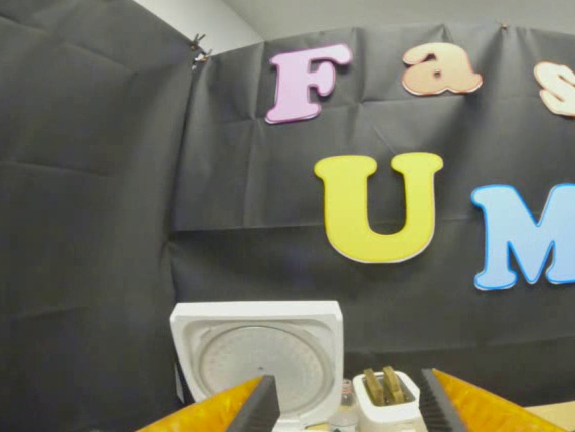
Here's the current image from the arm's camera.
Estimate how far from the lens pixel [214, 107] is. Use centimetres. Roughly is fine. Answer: Roughly 116 centimetres
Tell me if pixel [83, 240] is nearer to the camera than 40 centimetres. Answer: No
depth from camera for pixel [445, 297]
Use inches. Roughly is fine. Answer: Roughly 30 inches
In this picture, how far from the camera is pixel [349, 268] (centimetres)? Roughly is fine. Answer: Roughly 88 centimetres
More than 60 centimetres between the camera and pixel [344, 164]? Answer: Yes
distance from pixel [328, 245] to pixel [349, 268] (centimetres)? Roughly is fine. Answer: Roughly 10 centimetres
